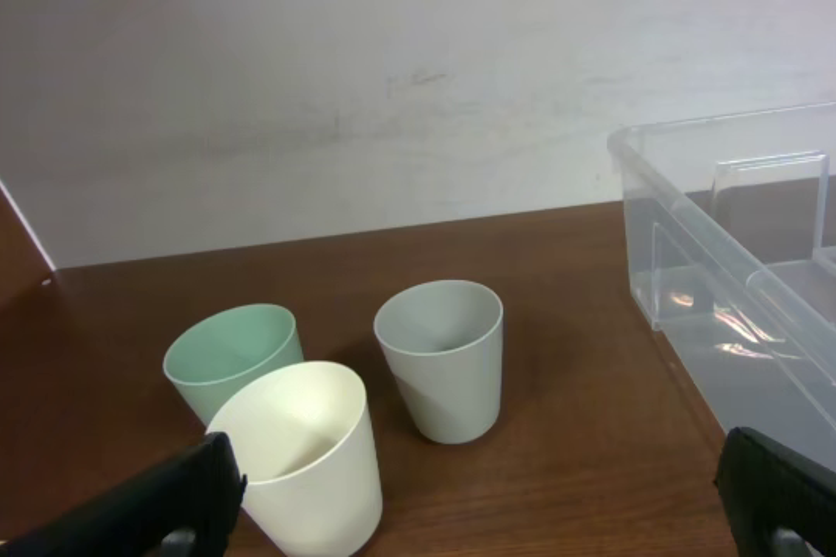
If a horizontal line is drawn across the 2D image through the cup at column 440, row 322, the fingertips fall below it.
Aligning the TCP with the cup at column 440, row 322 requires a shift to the left.
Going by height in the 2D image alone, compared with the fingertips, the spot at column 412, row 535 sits lower.
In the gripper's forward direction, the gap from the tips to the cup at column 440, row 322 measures 22 centimetres.
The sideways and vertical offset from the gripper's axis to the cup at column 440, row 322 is 3 centimetres left and 10 centimetres down.
